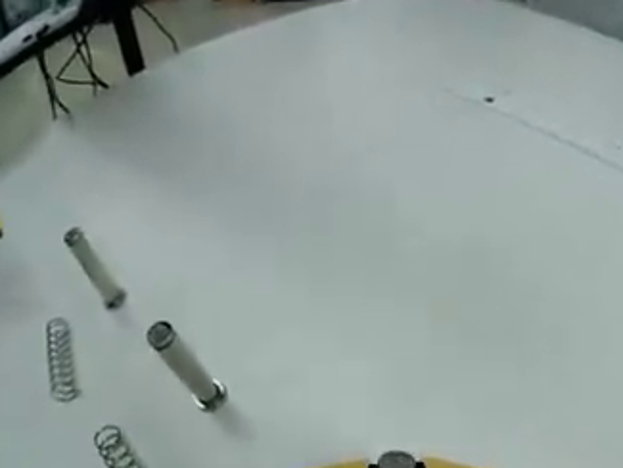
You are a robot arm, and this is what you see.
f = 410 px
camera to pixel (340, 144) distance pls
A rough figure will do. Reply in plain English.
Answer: Close to 13 inches.
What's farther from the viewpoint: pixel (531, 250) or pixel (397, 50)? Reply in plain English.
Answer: Pixel (397, 50), it's more distant.
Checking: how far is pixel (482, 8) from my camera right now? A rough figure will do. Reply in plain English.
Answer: Maybe 30 inches.
